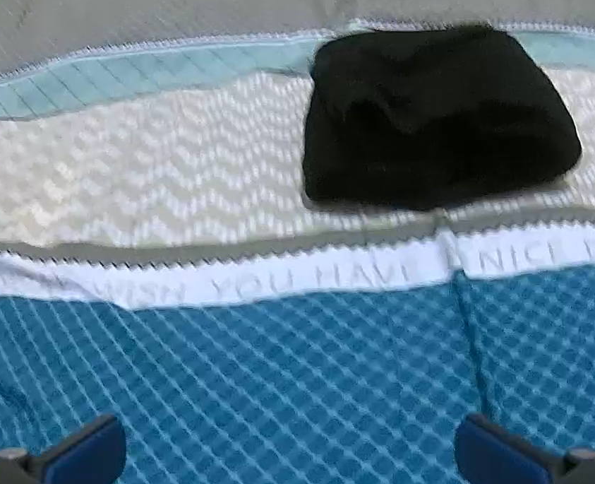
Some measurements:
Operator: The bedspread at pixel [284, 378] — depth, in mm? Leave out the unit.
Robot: 257
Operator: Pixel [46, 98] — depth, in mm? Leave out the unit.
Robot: 555
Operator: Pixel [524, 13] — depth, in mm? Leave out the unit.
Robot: 558
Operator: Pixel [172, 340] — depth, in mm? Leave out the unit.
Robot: 285
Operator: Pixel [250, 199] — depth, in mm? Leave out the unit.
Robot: 380
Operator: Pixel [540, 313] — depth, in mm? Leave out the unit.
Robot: 266
